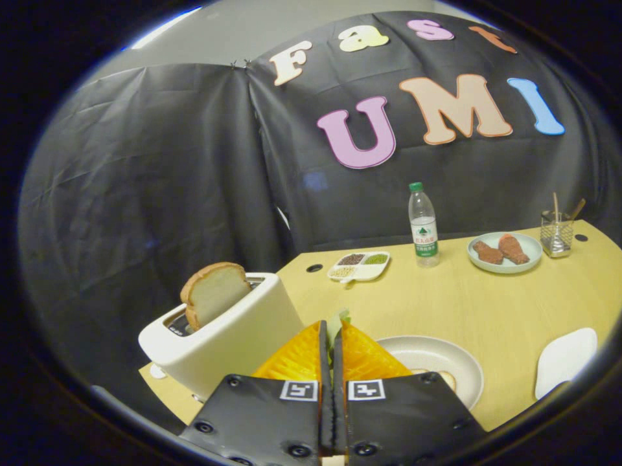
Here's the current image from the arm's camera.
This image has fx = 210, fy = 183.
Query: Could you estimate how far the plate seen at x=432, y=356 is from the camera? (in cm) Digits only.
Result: 20.5
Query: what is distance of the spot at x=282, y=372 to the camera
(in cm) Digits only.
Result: 7.8
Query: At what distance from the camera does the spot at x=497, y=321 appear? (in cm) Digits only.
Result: 21.9
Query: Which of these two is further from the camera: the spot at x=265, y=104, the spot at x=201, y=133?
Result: spot at x=265, y=104
